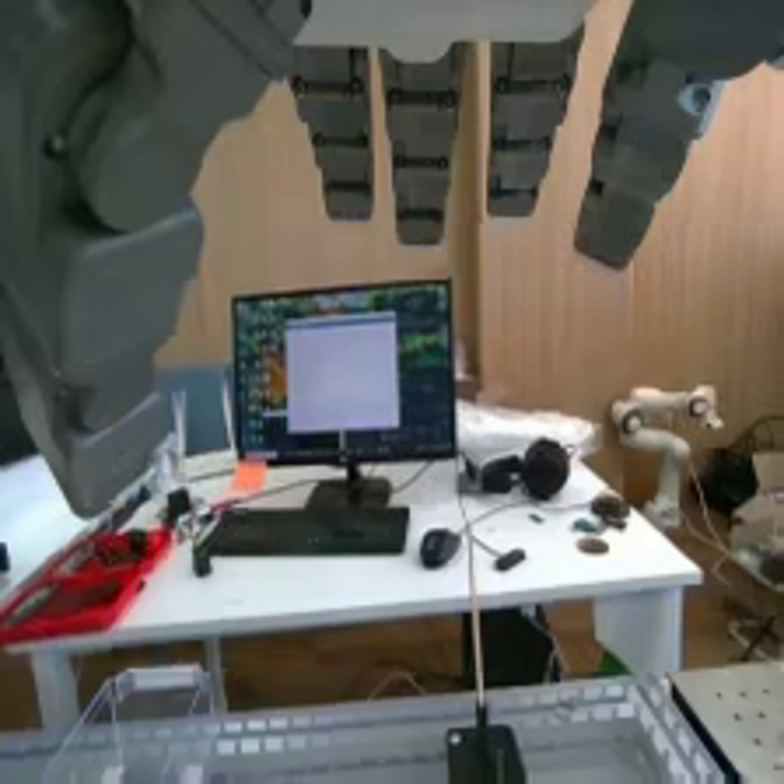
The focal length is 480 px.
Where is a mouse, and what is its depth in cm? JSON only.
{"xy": [439, 544], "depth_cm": 92.0}
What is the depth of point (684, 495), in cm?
295.5
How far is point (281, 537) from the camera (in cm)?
103.3
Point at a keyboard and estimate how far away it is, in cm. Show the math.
Position in the image: (239, 533)
Opposite edges: (211, 532), (404, 532)
Size in the image = 404 − 211 = 193 px
True size ≈ 43.4 cm
Distance from the camera = focal length × true size ÷ size in the image = 480 × 43.4 ÷ 193 = 107.9 cm
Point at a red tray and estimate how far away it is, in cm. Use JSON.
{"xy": [78, 593], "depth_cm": 88.9}
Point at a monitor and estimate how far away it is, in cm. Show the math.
Position in the image: (362, 372)
Opposite edges: (236, 392), (453, 392)
Size in the image = 453 − 236 = 217 px
True size ≈ 54.6 cm
Distance from the camera = focal length × true size ÷ size in the image = 480 × 54.6 ÷ 217 = 120.8 cm
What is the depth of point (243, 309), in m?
1.219
